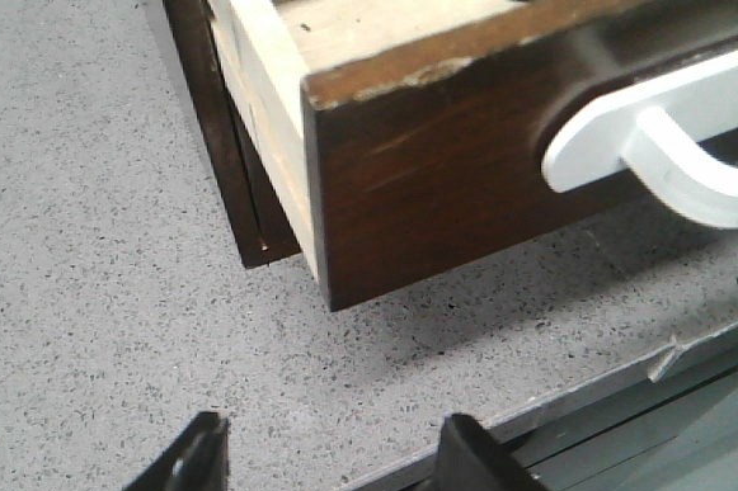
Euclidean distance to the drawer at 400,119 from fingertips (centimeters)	6
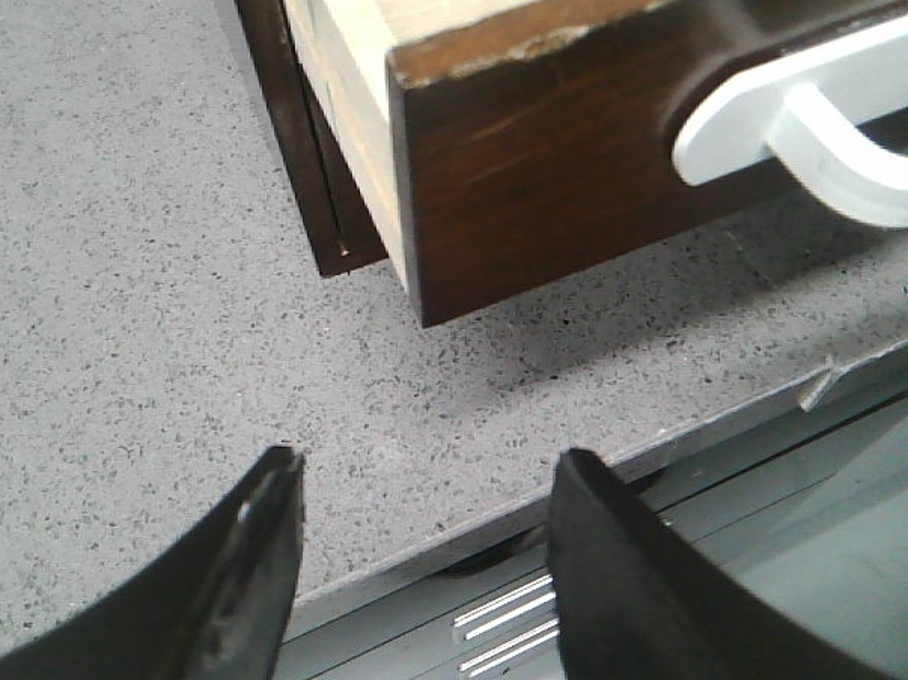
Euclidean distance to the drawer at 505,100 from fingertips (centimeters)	6
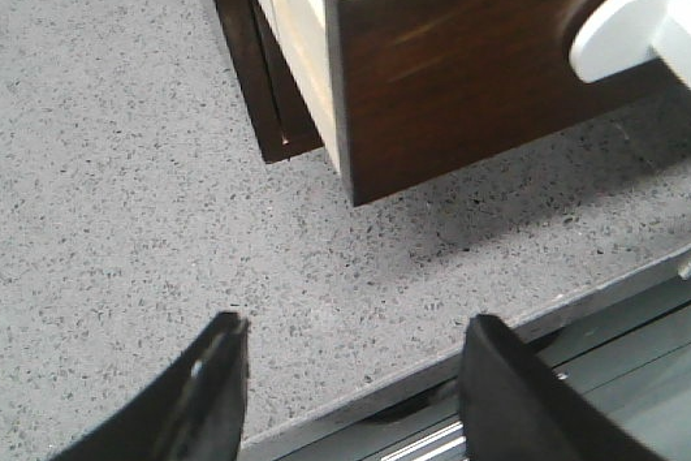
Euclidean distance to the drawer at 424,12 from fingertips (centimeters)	6
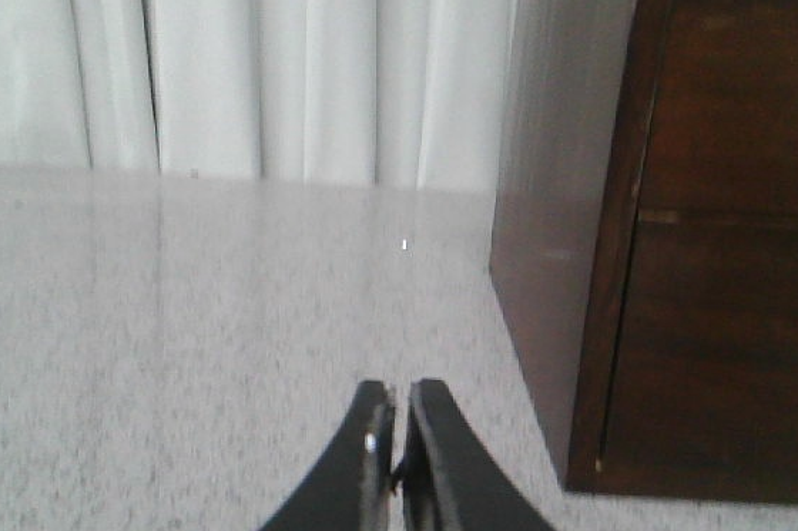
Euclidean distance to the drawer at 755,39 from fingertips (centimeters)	19
